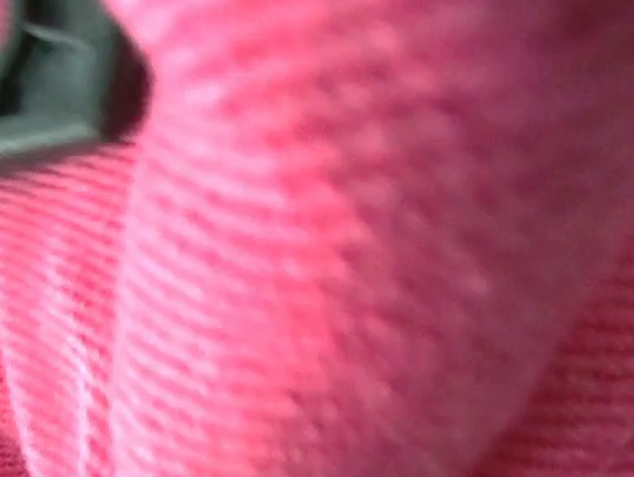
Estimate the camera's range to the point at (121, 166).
6.0 centimetres.
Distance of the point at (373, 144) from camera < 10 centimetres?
Yep.
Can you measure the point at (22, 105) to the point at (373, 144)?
3.4 centimetres.
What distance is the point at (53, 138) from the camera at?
5.7 centimetres.
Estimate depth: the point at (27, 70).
6.0 centimetres.
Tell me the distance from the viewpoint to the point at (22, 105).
6.0 centimetres.
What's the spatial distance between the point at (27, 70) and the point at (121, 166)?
1.2 centimetres.
